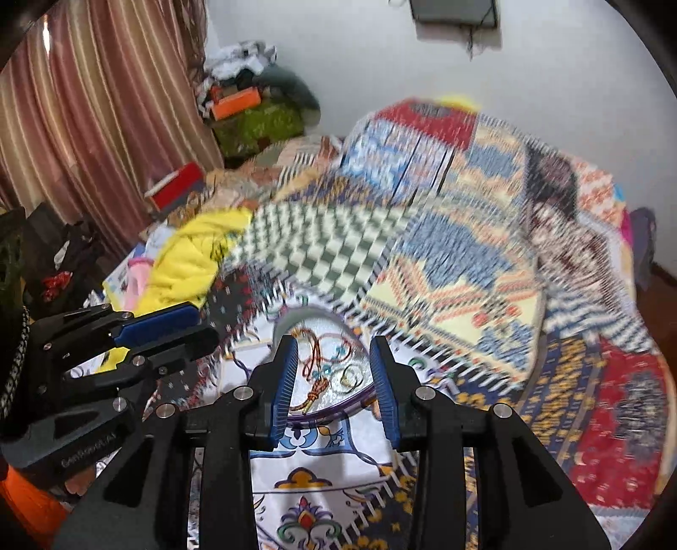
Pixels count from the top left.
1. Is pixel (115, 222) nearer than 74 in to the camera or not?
yes
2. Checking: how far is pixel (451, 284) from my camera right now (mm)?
I'd estimate 223 mm.
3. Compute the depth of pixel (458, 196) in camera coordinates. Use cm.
Depth: 42.7 cm.
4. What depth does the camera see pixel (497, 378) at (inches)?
About 6.6 in.
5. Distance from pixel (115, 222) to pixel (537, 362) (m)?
Around 1.877 m, point to point.
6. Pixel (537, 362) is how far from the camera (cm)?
About 15.8 cm.
